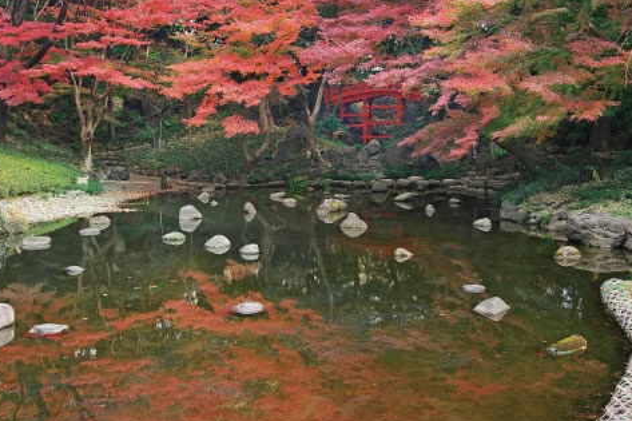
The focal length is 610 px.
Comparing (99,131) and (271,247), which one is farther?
(99,131)

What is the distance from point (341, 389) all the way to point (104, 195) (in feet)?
38.2

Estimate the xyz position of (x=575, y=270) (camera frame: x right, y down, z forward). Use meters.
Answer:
(3.44, 0.79, 8.40)

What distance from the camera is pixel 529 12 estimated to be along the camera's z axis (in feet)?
36.2

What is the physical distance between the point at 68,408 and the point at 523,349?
12.5 feet

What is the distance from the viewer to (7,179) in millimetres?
12795

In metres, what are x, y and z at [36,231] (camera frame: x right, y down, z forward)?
(-4.84, 0.37, 10.42)

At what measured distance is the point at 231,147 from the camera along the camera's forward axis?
65.5 ft

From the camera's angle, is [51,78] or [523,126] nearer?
[523,126]

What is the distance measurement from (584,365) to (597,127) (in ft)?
31.4

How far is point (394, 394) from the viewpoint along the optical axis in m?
4.67

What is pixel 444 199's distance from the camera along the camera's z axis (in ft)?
51.4

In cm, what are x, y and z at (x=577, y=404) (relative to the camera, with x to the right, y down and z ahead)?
(187, 139, 457)

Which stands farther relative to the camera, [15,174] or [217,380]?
[15,174]

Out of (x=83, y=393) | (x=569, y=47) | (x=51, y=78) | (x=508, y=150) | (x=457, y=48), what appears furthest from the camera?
(x=51, y=78)

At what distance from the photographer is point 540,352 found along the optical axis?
555cm

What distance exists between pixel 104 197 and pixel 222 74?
16.6 ft

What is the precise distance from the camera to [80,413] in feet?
14.0

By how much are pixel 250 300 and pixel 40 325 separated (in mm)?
2290

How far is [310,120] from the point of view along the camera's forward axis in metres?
18.1

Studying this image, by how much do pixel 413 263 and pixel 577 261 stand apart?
2263mm

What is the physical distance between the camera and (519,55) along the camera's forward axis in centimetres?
1003

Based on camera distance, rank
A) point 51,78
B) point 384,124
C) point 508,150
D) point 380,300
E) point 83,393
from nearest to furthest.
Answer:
point 83,393 → point 380,300 → point 508,150 → point 51,78 → point 384,124
